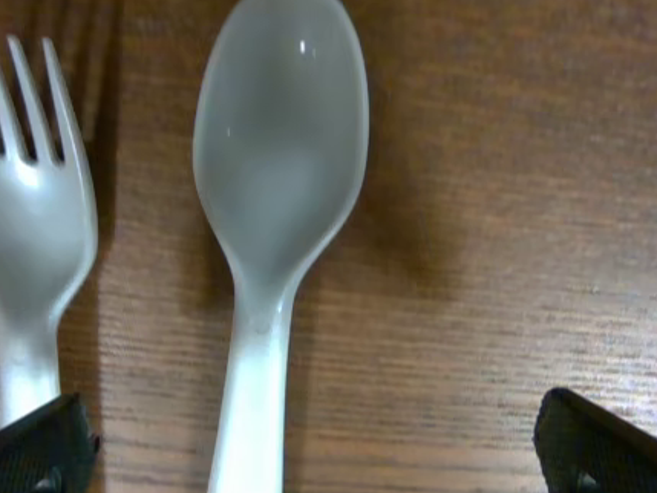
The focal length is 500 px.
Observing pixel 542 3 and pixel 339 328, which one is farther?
pixel 339 328

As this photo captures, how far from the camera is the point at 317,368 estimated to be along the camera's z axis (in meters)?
0.12

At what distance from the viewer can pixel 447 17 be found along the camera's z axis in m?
0.10

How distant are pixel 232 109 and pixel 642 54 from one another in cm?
8.1

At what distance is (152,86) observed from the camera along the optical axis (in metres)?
0.10

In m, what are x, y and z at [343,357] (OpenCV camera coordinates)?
(0.004, 0.026, 0.119)

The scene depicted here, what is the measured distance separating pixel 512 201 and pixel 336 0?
0.178 feet

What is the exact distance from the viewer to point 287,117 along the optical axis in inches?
3.76

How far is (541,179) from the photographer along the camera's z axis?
0.10 metres

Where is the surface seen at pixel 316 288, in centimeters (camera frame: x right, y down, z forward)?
(-0.3, 1.0, 11.3)

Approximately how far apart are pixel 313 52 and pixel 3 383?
0.10 metres

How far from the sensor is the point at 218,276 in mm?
113

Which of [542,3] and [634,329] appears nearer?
[542,3]

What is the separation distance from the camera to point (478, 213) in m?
0.11

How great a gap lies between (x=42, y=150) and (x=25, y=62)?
0.057 ft

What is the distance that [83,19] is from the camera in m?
0.10

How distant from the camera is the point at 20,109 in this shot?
0.10 meters

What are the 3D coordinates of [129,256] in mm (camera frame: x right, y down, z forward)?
(-45, 2, 111)

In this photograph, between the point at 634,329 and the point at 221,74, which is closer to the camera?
the point at 221,74

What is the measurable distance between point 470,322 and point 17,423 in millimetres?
91
